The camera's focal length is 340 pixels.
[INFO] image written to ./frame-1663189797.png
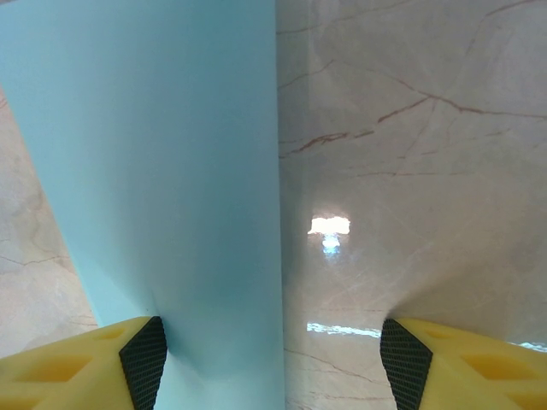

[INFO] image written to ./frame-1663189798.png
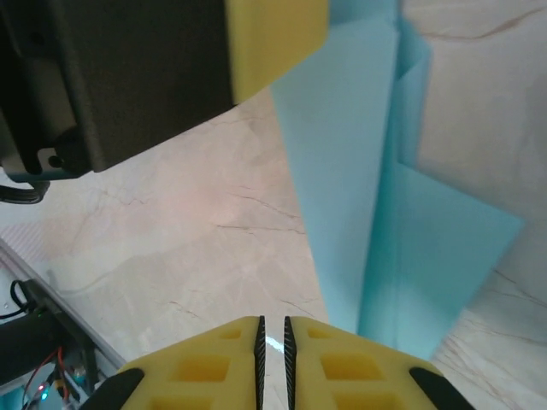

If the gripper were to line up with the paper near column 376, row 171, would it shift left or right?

right

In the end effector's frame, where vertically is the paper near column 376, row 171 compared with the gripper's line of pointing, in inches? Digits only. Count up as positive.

1.3

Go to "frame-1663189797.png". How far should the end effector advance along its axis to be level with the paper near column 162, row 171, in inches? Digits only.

0.7

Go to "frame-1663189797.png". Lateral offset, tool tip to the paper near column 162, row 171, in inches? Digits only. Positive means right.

-1.2

